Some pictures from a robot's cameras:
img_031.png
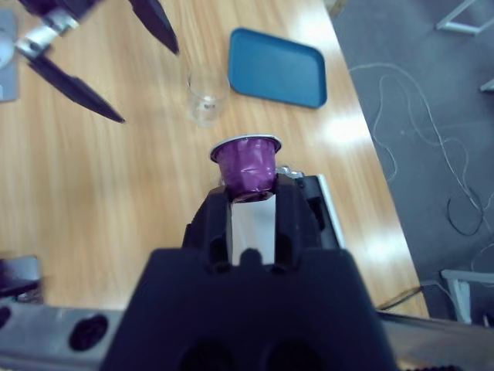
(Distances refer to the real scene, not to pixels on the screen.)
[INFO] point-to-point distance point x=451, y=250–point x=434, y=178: 0.52 meters
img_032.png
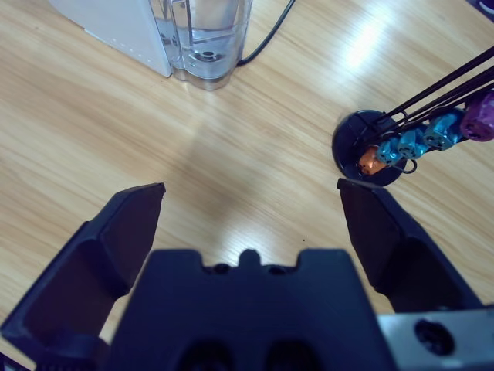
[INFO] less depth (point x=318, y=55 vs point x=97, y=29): point x=97, y=29
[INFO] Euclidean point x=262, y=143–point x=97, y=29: 0.24 meters
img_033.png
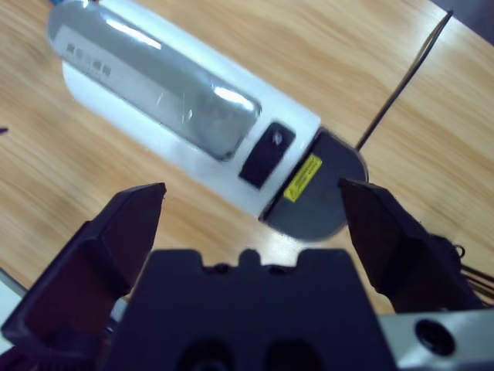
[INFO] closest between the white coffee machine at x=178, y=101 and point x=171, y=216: the white coffee machine at x=178, y=101
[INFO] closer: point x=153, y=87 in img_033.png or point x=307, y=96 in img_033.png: point x=153, y=87 in img_033.png
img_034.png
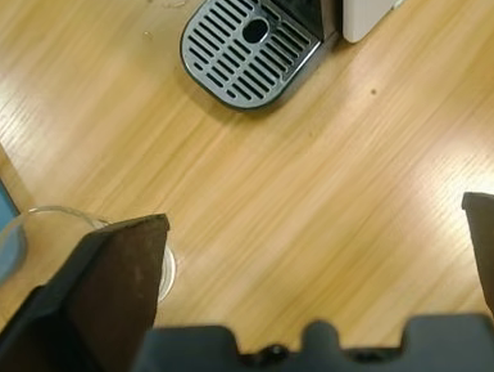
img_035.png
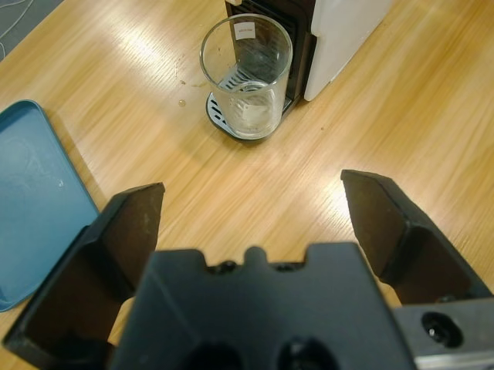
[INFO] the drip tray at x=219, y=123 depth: 0.26 meters
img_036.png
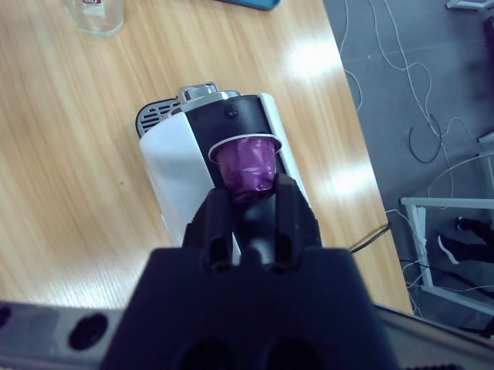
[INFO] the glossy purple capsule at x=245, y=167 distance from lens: 0.12 meters
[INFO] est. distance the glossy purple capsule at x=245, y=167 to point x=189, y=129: 0.04 meters
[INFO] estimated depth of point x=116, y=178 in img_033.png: 0.39 meters
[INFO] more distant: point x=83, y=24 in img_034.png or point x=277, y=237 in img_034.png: point x=83, y=24 in img_034.png
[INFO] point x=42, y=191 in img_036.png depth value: 0.27 meters
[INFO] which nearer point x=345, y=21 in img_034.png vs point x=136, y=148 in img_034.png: point x=345, y=21 in img_034.png
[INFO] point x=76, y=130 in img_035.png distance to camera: 0.30 meters
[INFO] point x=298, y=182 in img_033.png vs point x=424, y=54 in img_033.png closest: point x=298, y=182 in img_033.png
